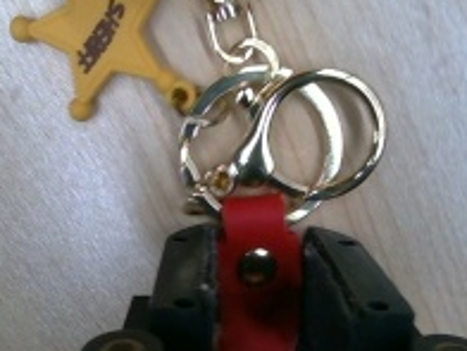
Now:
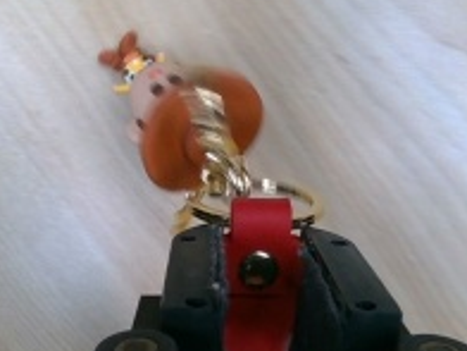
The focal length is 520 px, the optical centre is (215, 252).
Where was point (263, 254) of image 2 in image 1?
moved
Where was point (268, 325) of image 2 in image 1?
moved
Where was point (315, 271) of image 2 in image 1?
on the gripper
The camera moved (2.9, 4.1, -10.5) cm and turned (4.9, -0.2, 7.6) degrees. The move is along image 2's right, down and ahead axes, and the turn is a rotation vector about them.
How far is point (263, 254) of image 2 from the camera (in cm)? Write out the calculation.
In image 1: it moved, so can't triangulate
Estimated depth ≈ 9.4 cm
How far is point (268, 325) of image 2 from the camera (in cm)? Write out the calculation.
In image 1: it moved, so can't triangulate
Estimated depth ≈ 9.9 cm
